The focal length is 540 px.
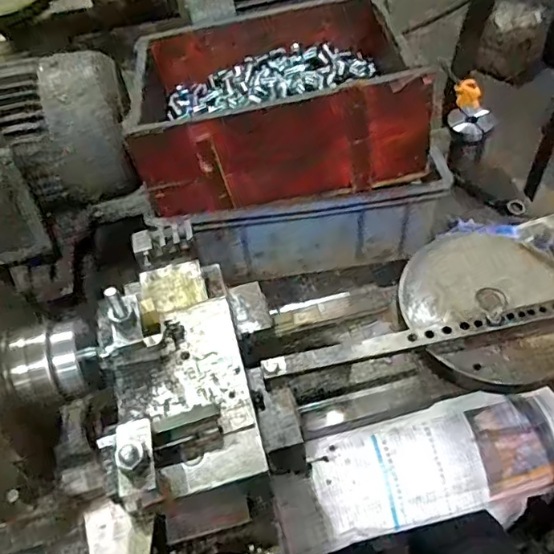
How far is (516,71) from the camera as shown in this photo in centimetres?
240.2

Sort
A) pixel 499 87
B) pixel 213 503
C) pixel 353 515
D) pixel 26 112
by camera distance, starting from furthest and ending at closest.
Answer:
pixel 499 87 > pixel 26 112 > pixel 353 515 > pixel 213 503

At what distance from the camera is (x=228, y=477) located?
1.413 feet

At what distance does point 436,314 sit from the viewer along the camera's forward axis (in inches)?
22.58

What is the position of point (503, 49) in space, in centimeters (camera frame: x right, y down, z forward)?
(100.2, -100.6, 238.8)

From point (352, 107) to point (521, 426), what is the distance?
40.0 centimetres

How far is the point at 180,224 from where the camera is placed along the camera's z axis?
0.63 metres

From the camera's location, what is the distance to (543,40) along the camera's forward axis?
229.2cm

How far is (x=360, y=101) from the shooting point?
2.000ft

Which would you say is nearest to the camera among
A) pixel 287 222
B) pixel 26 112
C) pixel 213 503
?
pixel 213 503

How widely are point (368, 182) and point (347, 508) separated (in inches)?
15.17

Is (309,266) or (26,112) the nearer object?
(26,112)

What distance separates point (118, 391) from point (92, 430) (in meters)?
0.12

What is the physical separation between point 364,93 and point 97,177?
0.35 metres

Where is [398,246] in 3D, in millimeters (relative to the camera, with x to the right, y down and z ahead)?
(175, -43, 783)

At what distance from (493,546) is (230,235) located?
1.582 feet

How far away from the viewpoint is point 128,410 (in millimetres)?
464

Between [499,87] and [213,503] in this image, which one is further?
[499,87]

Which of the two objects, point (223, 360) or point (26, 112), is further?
point (26, 112)

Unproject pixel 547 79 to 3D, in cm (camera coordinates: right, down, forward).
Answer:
(118.1, -85.9, 235.8)

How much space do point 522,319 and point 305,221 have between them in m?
0.31

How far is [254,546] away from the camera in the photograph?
44.2cm

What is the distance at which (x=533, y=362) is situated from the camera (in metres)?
0.53
